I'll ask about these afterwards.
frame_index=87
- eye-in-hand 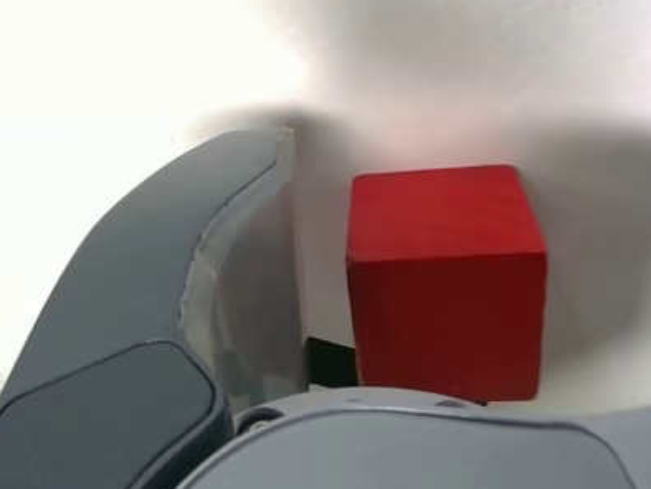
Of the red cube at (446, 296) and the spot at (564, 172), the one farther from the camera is the spot at (564, 172).
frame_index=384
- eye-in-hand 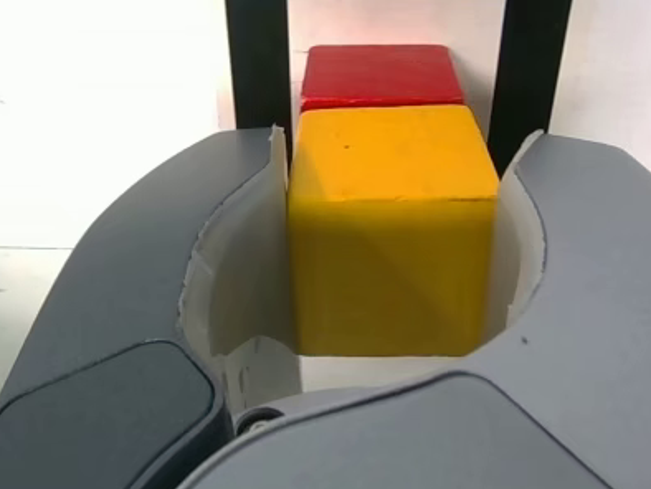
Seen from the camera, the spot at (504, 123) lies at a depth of 7.9 inches.
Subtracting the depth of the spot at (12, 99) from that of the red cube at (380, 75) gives -1.5 inches.
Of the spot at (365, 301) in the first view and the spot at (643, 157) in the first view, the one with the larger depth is the spot at (643, 157) in the first view.
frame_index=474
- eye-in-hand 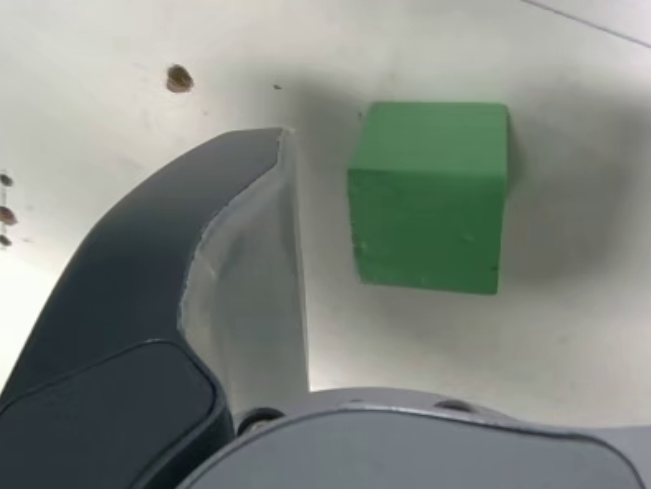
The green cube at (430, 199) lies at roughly 6.6 inches from the camera.
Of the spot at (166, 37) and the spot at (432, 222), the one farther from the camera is the spot at (166, 37).
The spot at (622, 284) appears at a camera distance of 8.7 inches.
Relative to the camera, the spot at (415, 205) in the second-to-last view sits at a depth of 4.5 inches.
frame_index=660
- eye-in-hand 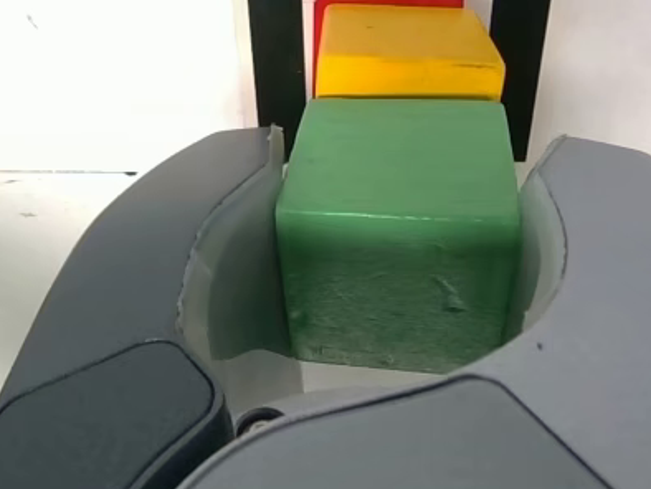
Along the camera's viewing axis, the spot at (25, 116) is 9.3 inches out.
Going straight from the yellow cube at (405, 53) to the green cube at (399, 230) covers 2.1 inches.
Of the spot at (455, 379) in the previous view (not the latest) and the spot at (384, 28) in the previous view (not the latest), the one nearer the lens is the spot at (384, 28) in the previous view (not the latest).
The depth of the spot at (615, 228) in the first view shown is 6.7 inches.
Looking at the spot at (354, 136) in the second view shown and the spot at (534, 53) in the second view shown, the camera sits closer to the spot at (354, 136) in the second view shown.
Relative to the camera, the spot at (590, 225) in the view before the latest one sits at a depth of 8.2 inches.
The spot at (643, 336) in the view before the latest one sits 9.2 inches from the camera.
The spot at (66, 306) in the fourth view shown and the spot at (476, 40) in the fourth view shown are 4.2 inches apart.
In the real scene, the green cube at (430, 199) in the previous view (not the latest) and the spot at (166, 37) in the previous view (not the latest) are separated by 3.9 inches, point to point.
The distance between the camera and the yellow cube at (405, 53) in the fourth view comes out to 5.4 inches.
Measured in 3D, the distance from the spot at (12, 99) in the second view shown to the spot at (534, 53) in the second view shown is 6.4 inches.
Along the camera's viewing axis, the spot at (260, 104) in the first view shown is 6.2 inches out.
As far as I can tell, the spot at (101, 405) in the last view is 2.7 inches from the camera.
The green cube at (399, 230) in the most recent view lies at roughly 4.0 inches from the camera.
